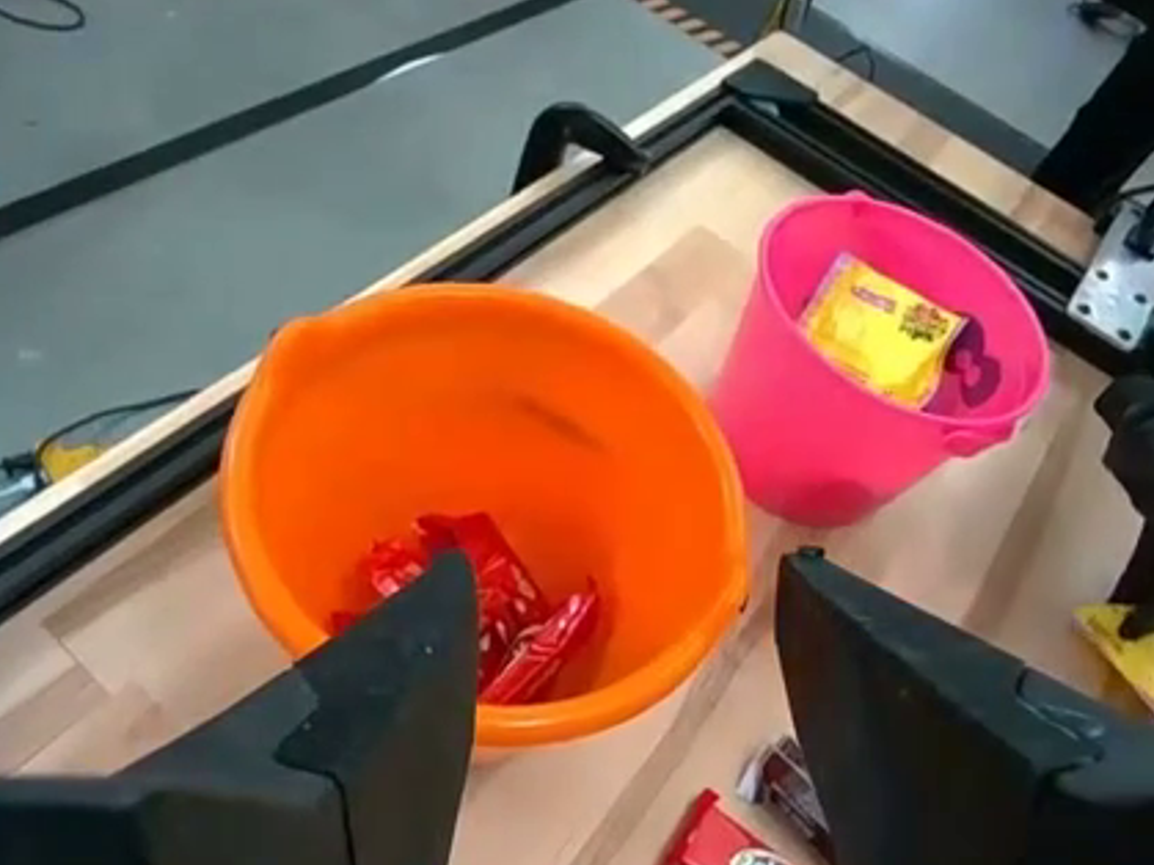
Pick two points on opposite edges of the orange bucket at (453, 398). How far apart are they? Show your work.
True size ~ 16.3 cm
Edges: (249, 389), (726, 624)
Apparent size = sqrt((726 - 249)**2 + (624 - 389)**2) = 532 px
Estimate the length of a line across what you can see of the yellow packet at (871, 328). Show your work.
True size ~ 7.3 cm
Edges: (815, 297), (940, 366)
Apparent size = sqrt((940 - 815)**2 + (366 - 297)**2) = 143 px
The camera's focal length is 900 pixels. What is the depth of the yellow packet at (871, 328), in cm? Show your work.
Distance from the camera = focal length * true size / apparent size = 900 * 7.3 / 143 = 45.9 cm
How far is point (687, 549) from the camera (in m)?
0.309
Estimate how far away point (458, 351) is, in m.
0.339
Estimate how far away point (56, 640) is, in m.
0.351
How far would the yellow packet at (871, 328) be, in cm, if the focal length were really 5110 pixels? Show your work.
Distance from the camera = focal length * true size / apparent size = 5110 * 7.3 / 143 = 260.9 cm
